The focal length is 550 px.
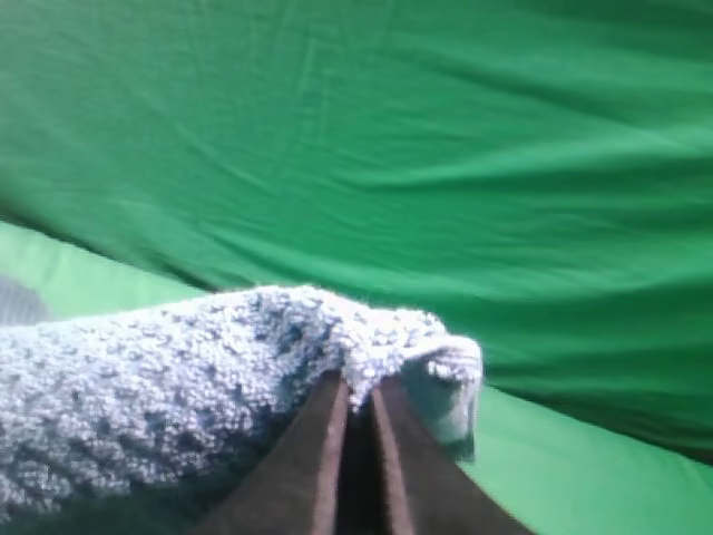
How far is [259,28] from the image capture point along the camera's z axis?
39.3 centimetres

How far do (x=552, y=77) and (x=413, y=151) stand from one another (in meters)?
0.111

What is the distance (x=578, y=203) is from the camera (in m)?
0.403

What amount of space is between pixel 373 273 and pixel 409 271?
0.038m

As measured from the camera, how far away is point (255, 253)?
1.877ft

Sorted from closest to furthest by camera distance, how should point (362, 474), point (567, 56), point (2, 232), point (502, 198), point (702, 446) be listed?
point (362, 474)
point (567, 56)
point (502, 198)
point (702, 446)
point (2, 232)

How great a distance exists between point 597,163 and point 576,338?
0.184 metres

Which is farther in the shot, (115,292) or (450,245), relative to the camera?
(115,292)

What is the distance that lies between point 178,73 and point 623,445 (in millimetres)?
515

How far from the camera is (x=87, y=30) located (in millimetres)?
444

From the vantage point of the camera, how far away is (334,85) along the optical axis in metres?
0.405

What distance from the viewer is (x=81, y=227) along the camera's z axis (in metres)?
0.632

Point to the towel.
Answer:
(168, 380)

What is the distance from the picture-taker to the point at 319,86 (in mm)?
410

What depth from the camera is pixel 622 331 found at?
18.47 inches

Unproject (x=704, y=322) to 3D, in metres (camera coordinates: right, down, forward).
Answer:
(0.273, 0.055, 0.435)

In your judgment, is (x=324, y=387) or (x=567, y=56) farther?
(x=567, y=56)

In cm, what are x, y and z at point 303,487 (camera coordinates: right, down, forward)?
(-0.7, 3.2, 7.4)
